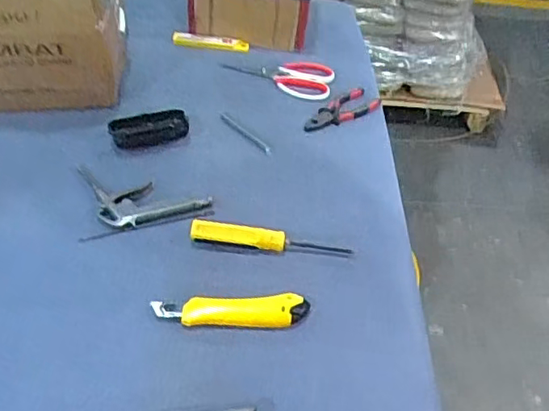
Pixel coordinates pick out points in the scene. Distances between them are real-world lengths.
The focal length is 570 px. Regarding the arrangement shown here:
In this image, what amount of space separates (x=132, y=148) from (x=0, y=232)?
208 millimetres

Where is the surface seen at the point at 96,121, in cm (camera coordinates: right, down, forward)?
(-26.2, -12.4, 84.0)

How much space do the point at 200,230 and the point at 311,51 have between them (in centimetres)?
48.8

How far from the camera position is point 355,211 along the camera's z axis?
77.8 cm

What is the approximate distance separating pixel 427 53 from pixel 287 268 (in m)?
1.519

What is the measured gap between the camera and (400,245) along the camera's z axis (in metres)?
0.756

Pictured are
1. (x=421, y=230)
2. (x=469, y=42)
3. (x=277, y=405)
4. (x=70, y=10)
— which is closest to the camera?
(x=277, y=405)

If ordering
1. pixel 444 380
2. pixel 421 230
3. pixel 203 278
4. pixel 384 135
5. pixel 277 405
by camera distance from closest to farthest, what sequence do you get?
pixel 277 405, pixel 203 278, pixel 384 135, pixel 444 380, pixel 421 230

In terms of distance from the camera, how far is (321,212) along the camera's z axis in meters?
0.752

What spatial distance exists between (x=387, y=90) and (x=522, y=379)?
3.663 ft

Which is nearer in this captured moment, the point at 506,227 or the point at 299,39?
the point at 299,39

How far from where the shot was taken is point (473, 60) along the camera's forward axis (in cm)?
202.8

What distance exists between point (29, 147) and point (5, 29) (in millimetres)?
160

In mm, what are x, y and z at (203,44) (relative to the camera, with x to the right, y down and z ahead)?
(-132, -297, 1056)

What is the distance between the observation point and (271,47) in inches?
41.68

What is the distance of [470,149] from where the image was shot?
80.48 inches

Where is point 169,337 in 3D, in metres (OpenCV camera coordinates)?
(-0.113, 0.141, 0.611)

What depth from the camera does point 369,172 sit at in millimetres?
846

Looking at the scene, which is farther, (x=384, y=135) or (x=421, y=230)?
(x=421, y=230)

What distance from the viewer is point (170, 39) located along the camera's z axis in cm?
105.3

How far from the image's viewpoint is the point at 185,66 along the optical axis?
3.240 feet

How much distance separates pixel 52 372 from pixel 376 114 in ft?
2.034

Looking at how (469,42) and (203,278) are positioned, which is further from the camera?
(469,42)
